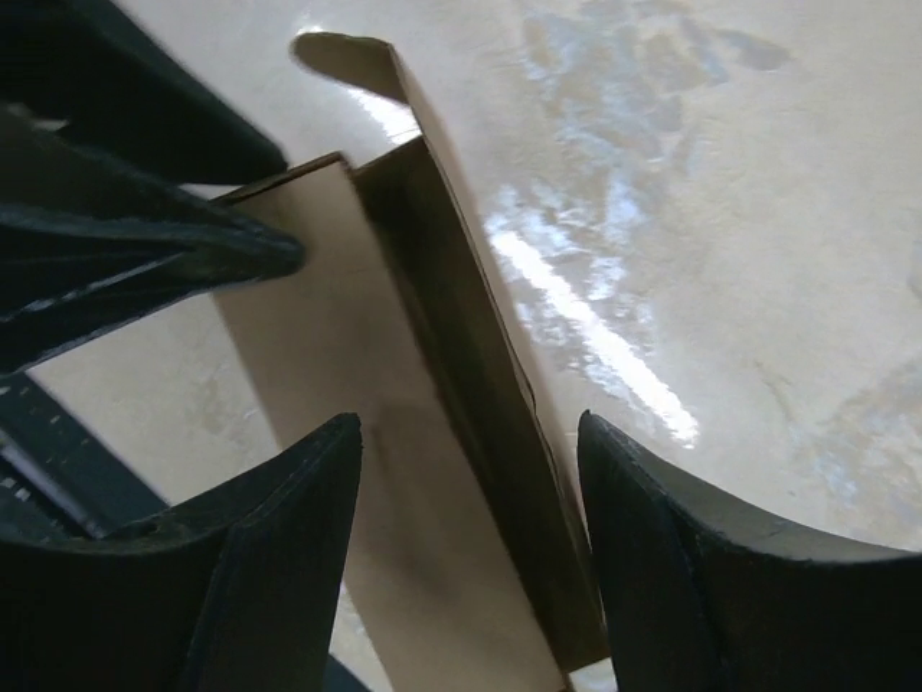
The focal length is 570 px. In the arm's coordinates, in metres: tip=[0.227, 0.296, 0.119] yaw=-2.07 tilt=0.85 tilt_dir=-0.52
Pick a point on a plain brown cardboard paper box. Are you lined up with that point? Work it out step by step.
Plain brown cardboard paper box: pixel (392, 332)
Spot straight below the gripper: (466, 411)
Gap right in the picture ≈ -0.021 m
Gap up in the picture ≈ 0.024 m
Picture right, in the arm's axes = (cos(yaw), sin(yaw)) = (cos(-2.07), sin(-2.07)) = (-0.479, -0.878)
Picture up, in the arm's axes = (-sin(yaw), cos(yaw)) = (0.878, -0.479)
Move = gap right × picture right + gap up × picture up = -0.021 × (-0.479, -0.878) + 0.024 × (0.878, -0.479) = (0.031, 0.007) m
Goal = tip + move = (0.227, 0.296) + (0.031, 0.007) = (0.258, 0.303) m
Length of the move = √(0.031² + 0.007²) = 0.032 m
Lined up (within 0.02 m)? 0.032 ≥ 0.02, so no
